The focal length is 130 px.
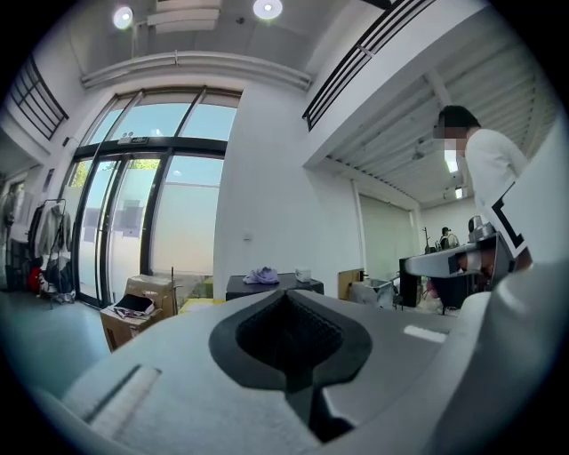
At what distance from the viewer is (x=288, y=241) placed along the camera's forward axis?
167.2 centimetres

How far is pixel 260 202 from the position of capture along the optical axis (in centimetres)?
162.6

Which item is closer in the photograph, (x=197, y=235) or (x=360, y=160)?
(x=197, y=235)

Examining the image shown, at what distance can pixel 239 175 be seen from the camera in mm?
1585

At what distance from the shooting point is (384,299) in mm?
1474

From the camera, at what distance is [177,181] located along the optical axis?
154.0 cm

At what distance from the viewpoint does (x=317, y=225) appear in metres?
1.875

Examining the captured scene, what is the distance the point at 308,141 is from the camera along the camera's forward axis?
1859mm

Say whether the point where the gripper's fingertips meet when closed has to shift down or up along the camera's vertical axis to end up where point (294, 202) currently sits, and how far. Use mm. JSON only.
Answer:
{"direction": "up", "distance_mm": 357}

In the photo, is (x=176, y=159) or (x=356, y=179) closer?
(x=176, y=159)

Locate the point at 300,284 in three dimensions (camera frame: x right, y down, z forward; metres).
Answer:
(0.109, 0.377, 0.793)

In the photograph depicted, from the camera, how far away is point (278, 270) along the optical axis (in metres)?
1.563

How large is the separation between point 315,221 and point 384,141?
1683 mm

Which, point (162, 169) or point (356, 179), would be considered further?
point (356, 179)

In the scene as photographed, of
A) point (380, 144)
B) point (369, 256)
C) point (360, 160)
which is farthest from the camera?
point (369, 256)

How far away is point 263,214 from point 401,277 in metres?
3.073

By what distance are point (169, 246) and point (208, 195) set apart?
0.835 metres

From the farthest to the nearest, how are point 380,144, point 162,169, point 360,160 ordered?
point 360,160 → point 380,144 → point 162,169

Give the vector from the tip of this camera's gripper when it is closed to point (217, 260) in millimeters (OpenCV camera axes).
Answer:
(-706, 337, 1226)

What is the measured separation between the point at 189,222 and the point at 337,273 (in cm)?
217.2

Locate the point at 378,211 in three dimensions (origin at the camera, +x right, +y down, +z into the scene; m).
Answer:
(2.295, -0.302, 2.830)

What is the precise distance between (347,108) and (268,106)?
1.570m

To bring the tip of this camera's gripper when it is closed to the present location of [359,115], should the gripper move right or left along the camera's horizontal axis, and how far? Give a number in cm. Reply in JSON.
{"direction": "right", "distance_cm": 80.8}

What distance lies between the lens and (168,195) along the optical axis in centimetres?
147.1

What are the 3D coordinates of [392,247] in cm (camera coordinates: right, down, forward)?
(284.0, 59.7, 289.1)

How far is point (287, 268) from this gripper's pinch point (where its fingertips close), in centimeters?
157.8

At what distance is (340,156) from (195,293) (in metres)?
2.937
